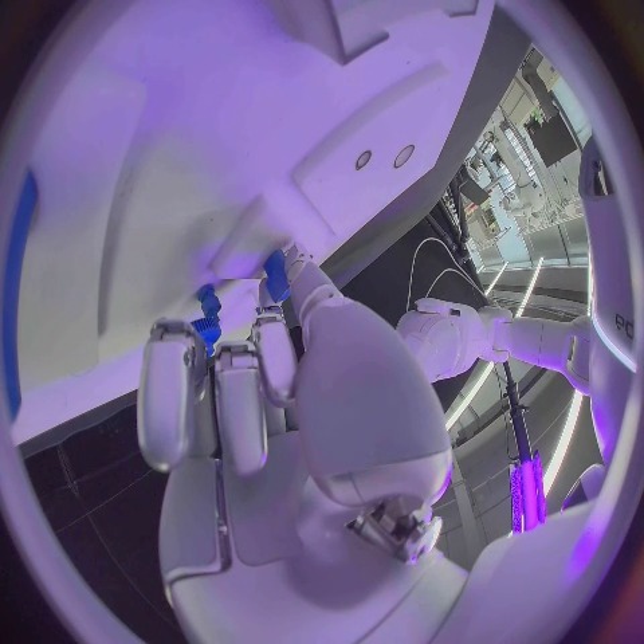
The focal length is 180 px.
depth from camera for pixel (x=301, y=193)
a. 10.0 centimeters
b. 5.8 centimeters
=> a
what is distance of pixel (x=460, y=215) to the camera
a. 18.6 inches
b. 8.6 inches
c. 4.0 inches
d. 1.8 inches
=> a
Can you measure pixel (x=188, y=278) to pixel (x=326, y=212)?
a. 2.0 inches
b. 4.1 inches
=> b
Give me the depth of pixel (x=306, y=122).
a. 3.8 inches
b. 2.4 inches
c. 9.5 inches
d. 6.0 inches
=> b
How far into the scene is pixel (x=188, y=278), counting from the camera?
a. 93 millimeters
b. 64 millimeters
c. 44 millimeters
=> a
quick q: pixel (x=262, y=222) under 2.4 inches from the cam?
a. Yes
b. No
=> b
